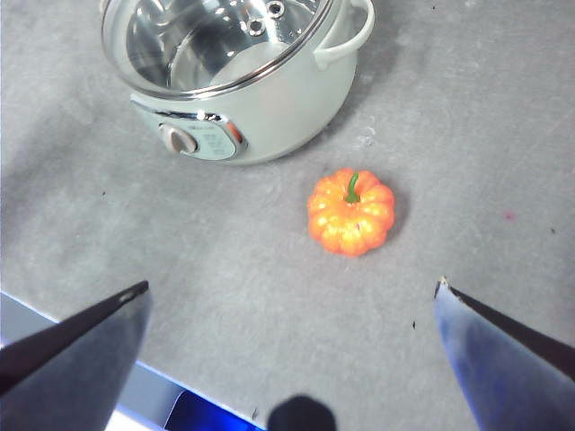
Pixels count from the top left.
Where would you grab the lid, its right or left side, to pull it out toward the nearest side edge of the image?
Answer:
left
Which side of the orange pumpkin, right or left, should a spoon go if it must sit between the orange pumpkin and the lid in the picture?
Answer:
left
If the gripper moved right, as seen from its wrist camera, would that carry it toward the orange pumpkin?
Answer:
yes
